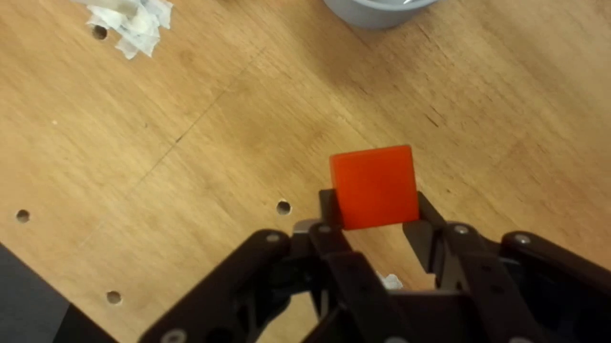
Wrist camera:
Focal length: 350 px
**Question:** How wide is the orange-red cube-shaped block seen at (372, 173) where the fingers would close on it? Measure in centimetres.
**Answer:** About 3.2cm.

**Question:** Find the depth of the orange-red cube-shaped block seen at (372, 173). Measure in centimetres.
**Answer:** About 14.2cm.

